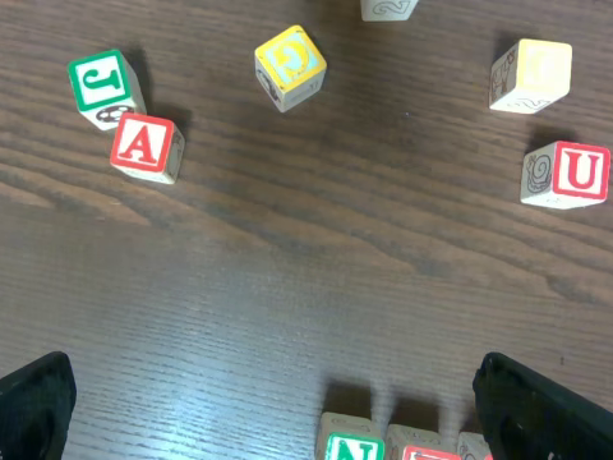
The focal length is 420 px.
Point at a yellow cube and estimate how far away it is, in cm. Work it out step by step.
Pixel: (533, 69)
Opposite edges: (529, 112), (533, 39)
Apparent span = sqrt((533 - 529)**2 + (112 - 39)**2) = 73 px
Real span ~ 4.0 cm
Distance from the camera = focal length * real span / apparent span = 420 * 4.0 / 73 = 23.0 cm
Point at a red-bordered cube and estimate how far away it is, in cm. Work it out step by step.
Pixel: (150, 142)
Opposite edges: (115, 140), (181, 155)
Apparent span = sqrt((181 - 115)**2 + (155 - 140)**2) = 68 px
Real span ~ 3.7 cm
Distance from the camera = focal length * real span / apparent span = 420 * 3.7 / 68 = 22.9 cm
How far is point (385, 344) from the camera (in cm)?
24.5
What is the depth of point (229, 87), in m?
0.257
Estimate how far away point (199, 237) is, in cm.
25.0
